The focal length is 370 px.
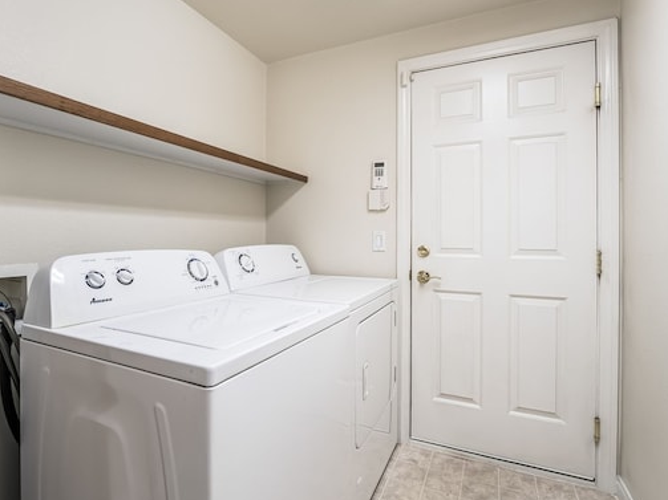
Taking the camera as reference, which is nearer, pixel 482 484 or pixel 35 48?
pixel 35 48

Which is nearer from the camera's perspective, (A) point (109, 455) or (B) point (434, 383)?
(A) point (109, 455)

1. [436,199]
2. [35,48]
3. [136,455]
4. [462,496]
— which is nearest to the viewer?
[136,455]

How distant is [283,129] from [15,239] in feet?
5.43

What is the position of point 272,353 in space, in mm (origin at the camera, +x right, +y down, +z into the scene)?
(-148, 246, 881)

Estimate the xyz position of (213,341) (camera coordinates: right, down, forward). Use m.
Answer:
(-0.28, 0.21, 0.86)

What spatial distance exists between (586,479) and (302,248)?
6.06 ft

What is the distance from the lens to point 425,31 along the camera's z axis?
2.08m

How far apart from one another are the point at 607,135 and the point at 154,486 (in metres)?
2.15

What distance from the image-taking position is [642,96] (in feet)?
5.01

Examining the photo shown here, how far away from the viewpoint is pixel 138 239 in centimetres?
156

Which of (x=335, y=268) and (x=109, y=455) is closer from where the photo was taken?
(x=109, y=455)

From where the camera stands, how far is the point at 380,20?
1995mm

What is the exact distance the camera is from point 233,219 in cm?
216

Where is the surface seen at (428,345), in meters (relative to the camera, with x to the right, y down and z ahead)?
(0.51, 0.53, 2.10)

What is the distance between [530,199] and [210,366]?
1761 mm

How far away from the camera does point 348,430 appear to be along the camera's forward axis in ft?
4.40

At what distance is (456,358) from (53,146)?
2.04 meters

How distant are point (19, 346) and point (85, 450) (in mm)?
429

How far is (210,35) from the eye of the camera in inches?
77.0

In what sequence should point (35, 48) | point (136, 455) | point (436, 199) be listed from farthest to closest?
point (436, 199) → point (35, 48) → point (136, 455)

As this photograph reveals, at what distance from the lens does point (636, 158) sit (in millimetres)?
1588

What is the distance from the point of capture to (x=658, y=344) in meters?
1.39
